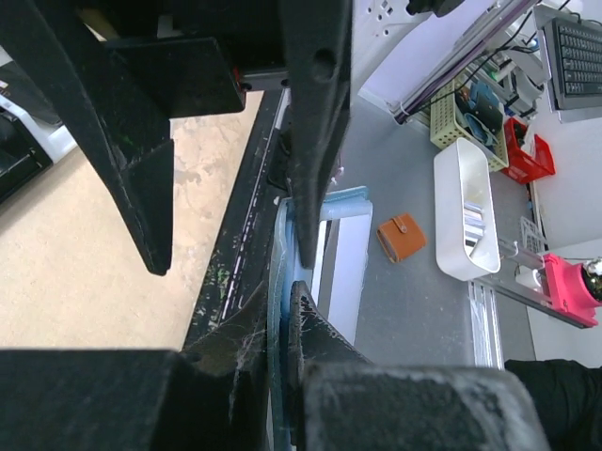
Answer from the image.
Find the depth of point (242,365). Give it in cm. Close to 6.7 cm.
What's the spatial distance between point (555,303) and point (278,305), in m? The distance is about 0.991 m.
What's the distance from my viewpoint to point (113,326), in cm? The camera is 43.7 cm from point (113,326).
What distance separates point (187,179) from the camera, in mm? Looks like 565 mm.
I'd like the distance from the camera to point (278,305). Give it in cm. Point (278,305) sits about 11.8 cm away.
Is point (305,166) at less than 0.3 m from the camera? yes
